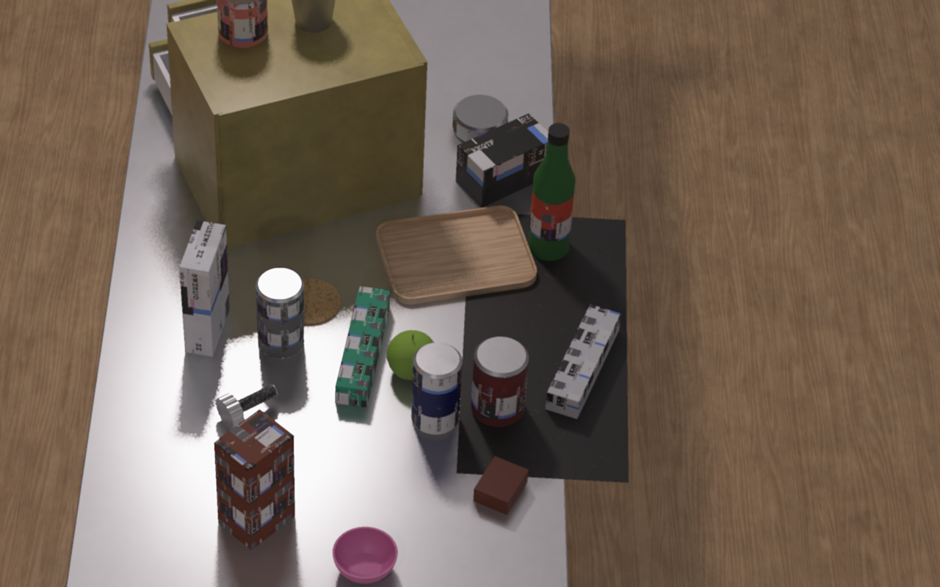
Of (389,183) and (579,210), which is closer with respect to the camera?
(389,183)

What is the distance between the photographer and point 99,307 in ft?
14.520

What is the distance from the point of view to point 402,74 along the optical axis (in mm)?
3469

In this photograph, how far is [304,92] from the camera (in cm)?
342.2

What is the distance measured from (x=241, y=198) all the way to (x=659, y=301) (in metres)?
1.199

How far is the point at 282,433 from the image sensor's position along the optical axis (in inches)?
122.69

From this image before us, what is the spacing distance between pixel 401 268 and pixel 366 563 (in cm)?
54.0

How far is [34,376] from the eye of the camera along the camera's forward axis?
4305mm

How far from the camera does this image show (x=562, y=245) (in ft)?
11.706

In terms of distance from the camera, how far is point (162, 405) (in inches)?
132.25

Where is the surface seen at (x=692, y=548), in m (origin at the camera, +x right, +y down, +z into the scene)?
(0.371, 0.427, 4.100)

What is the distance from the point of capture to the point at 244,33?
3455mm

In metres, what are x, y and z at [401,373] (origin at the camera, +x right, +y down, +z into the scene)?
(-0.095, 0.110, 3.377)

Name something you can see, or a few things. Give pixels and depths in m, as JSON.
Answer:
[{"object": "can", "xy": [280, 313], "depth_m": 3.355}]

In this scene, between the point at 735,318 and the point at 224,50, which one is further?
the point at 735,318

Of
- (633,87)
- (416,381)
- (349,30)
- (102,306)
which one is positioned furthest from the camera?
(633,87)

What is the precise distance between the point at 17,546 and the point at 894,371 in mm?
1572

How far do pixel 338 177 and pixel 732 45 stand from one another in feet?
5.403
